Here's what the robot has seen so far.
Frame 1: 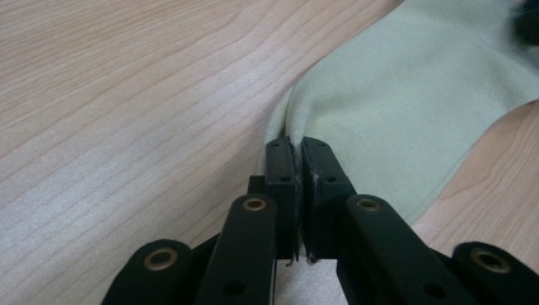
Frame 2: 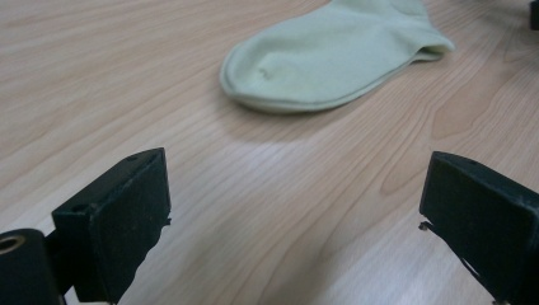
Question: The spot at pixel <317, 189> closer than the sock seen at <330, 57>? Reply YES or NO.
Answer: YES.

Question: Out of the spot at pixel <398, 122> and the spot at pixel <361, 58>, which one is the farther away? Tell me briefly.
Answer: The spot at pixel <361, 58>, I'd say.

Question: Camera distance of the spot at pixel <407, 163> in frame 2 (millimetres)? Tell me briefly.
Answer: About 158mm from the camera.

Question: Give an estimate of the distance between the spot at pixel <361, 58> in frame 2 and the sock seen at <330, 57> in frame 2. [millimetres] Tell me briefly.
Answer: approx 24mm

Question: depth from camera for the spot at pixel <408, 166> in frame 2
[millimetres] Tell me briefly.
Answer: 157mm from the camera.

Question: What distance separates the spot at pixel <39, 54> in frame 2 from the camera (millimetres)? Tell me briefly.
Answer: Looks like 164mm.

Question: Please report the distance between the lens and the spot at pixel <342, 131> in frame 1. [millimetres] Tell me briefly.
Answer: The camera is 110mm from the spot at pixel <342, 131> in frame 1.

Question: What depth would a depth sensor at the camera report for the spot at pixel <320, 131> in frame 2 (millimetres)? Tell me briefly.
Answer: 161mm from the camera.

